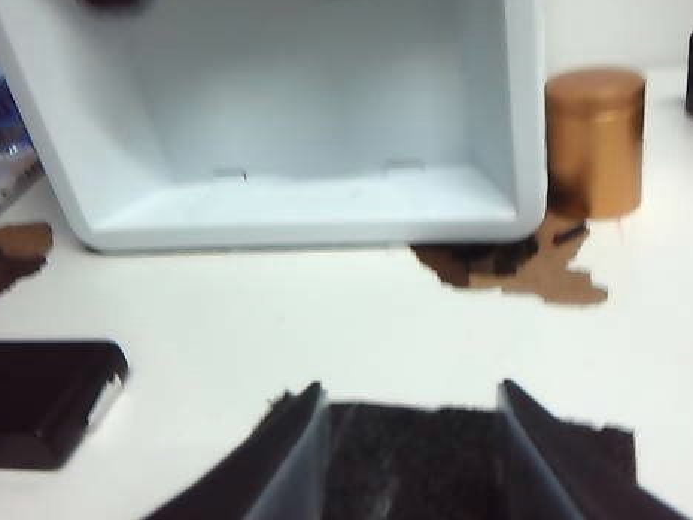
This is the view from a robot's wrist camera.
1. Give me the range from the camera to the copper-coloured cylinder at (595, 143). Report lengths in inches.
11.9 in
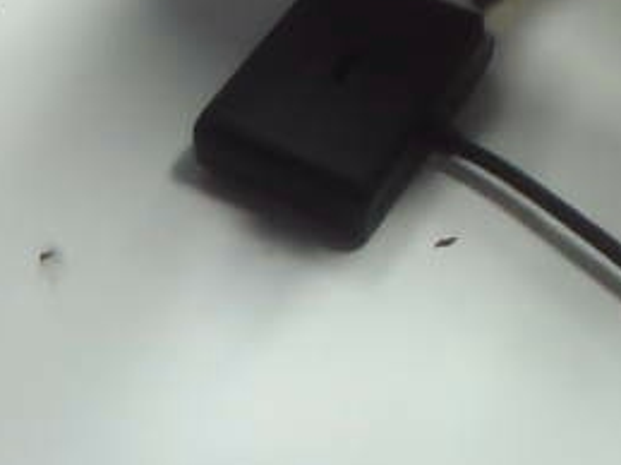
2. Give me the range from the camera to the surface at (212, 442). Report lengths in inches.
9.6 in
